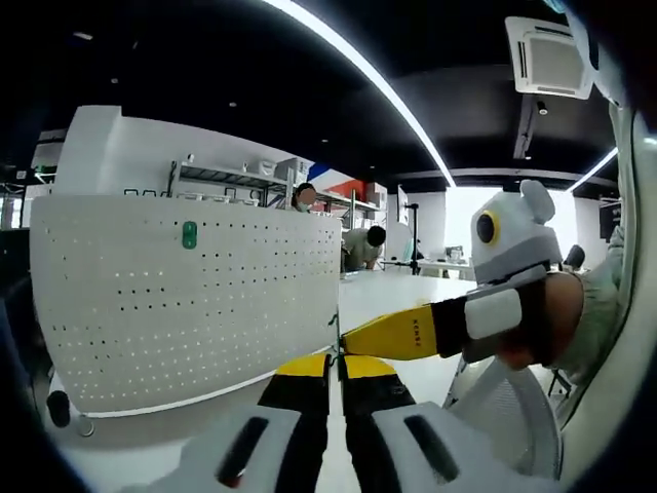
the surface at <511, 243>/the surface at <482, 134> farther from lens - the surface at <482, 134>
additional distance the surface at <217, 192> beyond the surface at <469, 352> - 248 cm
lens-to-surface at <378, 125> distance - 287 cm
